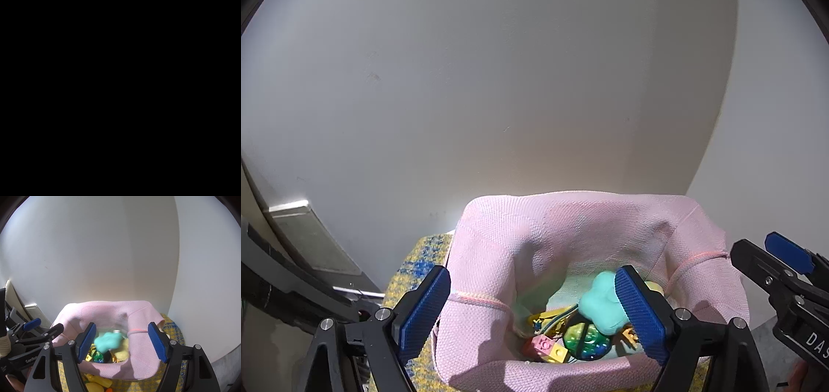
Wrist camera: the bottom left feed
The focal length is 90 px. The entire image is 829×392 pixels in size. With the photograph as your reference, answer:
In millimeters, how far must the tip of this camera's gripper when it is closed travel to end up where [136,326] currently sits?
80

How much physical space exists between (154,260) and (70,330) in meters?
0.378

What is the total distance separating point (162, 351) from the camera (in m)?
0.069

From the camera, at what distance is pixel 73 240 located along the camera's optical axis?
0.249m

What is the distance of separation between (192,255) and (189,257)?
14 millimetres

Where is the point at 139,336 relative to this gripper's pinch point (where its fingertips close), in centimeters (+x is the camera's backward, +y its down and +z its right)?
(-4.8, 4.1, 3.7)

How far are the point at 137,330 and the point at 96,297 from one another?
0.909 ft

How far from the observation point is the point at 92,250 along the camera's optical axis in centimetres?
28.1

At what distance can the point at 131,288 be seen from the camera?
387mm

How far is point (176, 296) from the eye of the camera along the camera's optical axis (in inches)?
14.11

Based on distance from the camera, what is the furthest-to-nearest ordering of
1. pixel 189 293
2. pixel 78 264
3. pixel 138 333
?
pixel 78 264 → pixel 189 293 → pixel 138 333

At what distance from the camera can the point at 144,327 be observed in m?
0.188

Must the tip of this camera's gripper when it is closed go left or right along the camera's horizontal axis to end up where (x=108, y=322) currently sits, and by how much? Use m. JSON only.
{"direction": "left", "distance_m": 0.042}

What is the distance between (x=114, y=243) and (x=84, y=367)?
35.3cm

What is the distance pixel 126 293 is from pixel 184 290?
24.5cm

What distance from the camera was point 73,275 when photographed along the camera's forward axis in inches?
13.45

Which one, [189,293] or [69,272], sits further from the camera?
[69,272]

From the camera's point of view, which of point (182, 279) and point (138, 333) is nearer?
point (138, 333)

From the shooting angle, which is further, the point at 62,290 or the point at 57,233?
the point at 62,290

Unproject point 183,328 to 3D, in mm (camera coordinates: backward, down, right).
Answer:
(-290, 117, 247)

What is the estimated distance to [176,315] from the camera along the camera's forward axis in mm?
369

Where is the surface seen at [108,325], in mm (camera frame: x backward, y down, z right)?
(-285, 86, -40)

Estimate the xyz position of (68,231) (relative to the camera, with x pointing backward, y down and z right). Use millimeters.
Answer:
(-223, -242, -192)

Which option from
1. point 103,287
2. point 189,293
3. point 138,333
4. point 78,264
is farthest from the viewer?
point 103,287

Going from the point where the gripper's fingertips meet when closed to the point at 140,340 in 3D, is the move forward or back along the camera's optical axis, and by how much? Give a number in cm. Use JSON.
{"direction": "forward", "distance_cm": 4.1}

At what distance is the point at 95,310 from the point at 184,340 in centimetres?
34.6

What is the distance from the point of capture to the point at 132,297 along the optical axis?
41.2 centimetres
